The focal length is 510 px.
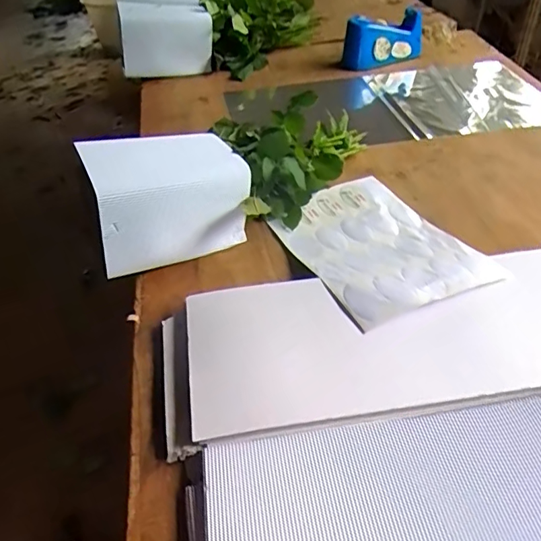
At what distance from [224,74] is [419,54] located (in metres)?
0.467

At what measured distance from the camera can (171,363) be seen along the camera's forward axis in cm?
60.4

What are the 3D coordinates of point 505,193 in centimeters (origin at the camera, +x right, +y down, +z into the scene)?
(38.4, -12.6, 83.9)

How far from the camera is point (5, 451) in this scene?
4.295 feet

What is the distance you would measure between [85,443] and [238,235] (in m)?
0.915

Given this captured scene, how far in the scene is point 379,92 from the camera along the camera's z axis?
3.953 ft

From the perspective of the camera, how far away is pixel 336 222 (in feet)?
2.573

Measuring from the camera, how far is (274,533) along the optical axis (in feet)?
1.487

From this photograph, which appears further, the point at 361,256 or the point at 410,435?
the point at 361,256

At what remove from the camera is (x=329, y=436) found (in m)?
0.510

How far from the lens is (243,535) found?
448mm

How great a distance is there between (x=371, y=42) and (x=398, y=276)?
707mm

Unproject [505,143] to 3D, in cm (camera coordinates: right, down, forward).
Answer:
(44.0, -23.7, 95.8)

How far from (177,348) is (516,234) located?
1.716ft

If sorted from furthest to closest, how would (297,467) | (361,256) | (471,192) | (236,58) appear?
(236,58)
(471,192)
(361,256)
(297,467)

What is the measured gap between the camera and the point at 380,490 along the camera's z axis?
0.478 m

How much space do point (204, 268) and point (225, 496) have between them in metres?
0.331

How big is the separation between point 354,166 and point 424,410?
48.0 cm

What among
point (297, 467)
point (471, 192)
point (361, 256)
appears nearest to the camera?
point (297, 467)

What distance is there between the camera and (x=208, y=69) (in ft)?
3.894

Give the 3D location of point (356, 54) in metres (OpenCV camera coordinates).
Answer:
(0.194, -0.490, 1.159)

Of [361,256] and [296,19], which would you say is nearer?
[361,256]

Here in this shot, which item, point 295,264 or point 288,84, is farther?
point 288,84
